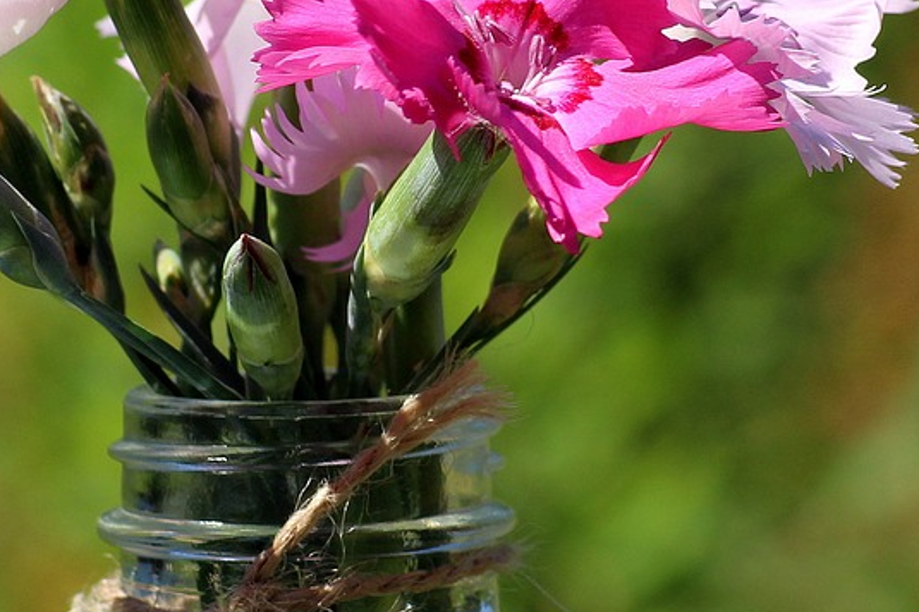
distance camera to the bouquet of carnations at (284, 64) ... 11.0 inches
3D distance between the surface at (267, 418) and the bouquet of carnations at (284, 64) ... 1.7 inches
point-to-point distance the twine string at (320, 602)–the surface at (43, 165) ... 2.1 inches
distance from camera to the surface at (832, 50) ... 11.8 inches
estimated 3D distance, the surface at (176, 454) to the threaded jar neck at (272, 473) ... 0.4 inches
